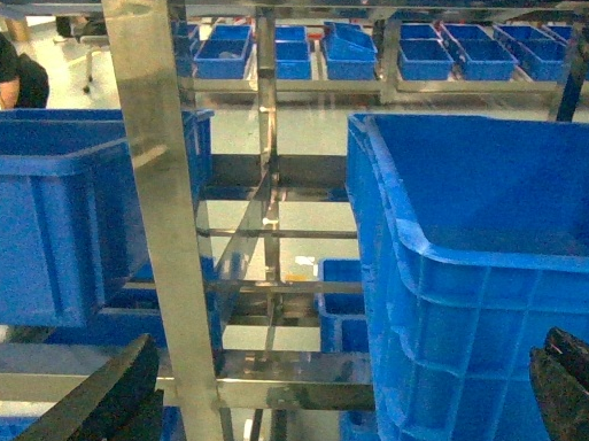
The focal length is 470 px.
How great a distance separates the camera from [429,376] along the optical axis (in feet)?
0.89

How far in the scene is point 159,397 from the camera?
0.10 metres

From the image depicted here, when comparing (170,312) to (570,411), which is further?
(170,312)

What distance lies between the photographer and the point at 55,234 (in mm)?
438

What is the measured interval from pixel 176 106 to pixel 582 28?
95.0 cm

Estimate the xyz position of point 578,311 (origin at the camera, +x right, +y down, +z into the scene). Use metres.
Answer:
(0.149, 0.048, 0.237)

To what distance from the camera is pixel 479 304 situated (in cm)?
24.1

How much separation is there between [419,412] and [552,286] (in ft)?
0.38

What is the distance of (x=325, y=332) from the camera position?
1.01 metres

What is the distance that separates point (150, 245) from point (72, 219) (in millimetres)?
143

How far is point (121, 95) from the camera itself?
292mm

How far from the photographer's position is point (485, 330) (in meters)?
0.25

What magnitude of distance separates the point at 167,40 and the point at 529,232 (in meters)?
0.57

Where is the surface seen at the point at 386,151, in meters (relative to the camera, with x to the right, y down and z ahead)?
(0.088, -0.066, 0.442)

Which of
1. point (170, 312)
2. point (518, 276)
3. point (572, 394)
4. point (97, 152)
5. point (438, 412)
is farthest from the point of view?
point (97, 152)

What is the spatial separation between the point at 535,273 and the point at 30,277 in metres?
0.44

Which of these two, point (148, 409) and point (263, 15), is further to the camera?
point (263, 15)

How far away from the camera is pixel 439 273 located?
9.51 inches

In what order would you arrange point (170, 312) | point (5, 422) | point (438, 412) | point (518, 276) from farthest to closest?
1. point (5, 422)
2. point (170, 312)
3. point (438, 412)
4. point (518, 276)

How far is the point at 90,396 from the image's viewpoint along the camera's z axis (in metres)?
0.08

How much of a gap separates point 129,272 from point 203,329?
0.726ft

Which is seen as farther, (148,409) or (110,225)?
(110,225)

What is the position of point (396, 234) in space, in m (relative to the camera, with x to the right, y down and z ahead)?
(0.062, 0.009, 0.280)
